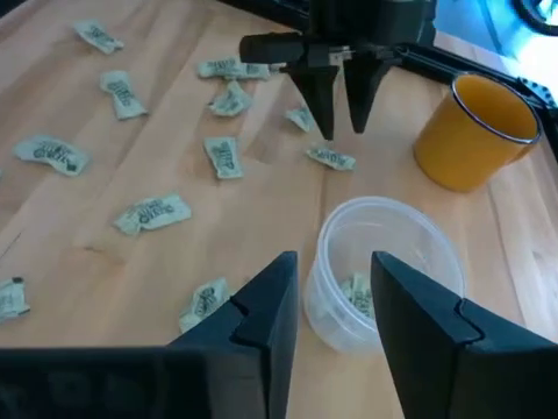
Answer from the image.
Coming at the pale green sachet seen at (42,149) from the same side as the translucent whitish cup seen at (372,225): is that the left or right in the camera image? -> right
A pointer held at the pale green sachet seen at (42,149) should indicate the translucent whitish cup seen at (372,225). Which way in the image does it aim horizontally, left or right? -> right
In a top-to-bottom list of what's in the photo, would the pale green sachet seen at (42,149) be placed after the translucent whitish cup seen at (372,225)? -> no
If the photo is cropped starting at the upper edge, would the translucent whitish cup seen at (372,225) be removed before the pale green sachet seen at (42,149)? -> no
